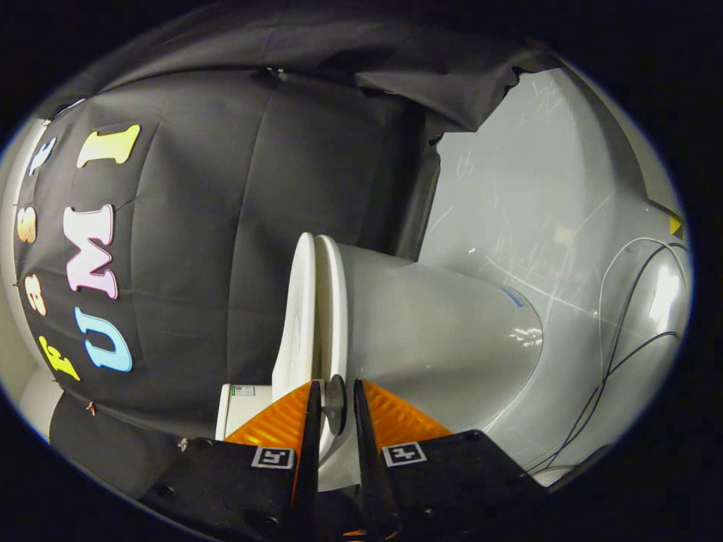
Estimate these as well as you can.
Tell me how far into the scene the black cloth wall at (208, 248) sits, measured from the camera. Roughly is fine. 23 inches
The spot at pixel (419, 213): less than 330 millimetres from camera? no
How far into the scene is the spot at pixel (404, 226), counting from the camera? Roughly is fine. 29 inches
